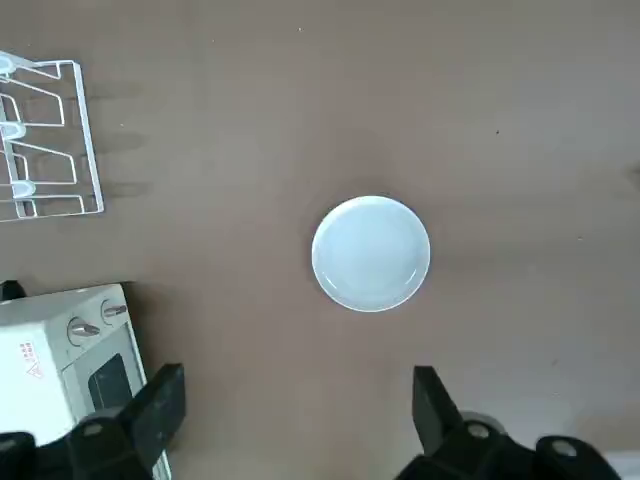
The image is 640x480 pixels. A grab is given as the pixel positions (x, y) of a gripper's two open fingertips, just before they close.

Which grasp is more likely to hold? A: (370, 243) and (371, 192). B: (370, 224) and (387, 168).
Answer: A

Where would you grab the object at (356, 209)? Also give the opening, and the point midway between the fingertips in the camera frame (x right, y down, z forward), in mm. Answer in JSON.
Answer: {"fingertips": [[380, 252], [399, 199]], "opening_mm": 90, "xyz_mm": [108, -30, 613]}

